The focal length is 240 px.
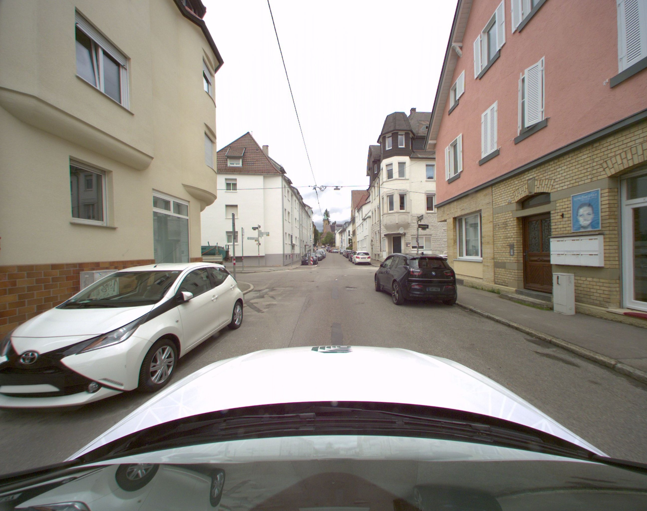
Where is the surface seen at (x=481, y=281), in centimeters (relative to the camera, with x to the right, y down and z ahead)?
(598, 104, 943)

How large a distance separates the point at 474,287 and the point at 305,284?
7433 mm

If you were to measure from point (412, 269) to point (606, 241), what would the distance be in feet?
12.9

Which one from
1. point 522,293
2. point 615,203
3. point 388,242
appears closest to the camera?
point 615,203

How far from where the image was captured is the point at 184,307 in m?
3.42

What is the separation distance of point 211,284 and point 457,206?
10.9 meters

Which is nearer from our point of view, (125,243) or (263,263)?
(125,243)

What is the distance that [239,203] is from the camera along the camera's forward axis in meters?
25.6

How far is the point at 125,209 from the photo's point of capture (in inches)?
262

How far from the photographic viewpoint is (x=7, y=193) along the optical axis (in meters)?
4.22

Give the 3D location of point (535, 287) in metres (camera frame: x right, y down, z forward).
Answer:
(6.08, 0.97, 7.11)

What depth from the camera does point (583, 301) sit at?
219 inches

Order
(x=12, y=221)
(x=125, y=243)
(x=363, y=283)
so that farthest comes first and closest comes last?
(x=363, y=283)
(x=125, y=243)
(x=12, y=221)

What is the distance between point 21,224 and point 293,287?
27.3 ft

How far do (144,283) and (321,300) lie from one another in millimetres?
4895

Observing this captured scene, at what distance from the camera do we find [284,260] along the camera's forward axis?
26736 mm

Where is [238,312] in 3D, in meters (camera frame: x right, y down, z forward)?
(-1.96, 1.27, 5.31)

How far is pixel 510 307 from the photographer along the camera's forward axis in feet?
21.0

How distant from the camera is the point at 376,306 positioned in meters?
6.97

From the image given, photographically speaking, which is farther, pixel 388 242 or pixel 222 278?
pixel 388 242

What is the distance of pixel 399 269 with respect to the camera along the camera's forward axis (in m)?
7.35

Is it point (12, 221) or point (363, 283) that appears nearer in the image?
point (12, 221)

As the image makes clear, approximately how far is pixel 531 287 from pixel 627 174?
3.52 m
